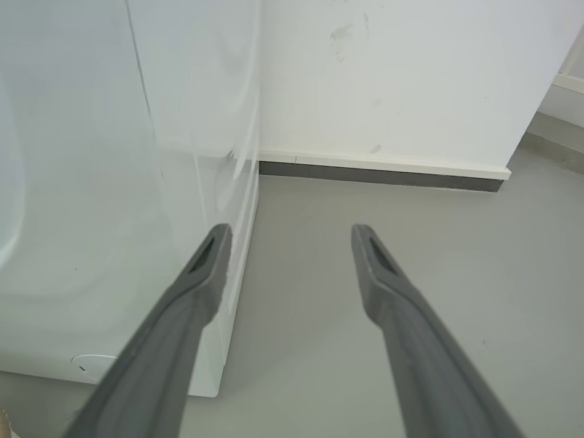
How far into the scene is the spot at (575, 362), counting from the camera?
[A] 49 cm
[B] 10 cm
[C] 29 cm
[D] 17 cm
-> A
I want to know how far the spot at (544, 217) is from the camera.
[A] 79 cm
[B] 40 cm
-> A
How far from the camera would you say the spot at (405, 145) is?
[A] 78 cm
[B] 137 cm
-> A
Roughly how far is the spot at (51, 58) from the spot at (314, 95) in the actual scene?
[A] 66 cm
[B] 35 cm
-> A
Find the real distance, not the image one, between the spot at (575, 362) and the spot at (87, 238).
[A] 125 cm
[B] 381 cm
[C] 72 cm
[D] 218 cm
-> C
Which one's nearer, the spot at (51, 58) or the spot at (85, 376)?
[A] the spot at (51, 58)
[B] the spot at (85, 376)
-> A
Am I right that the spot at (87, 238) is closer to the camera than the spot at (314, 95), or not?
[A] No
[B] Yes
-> B
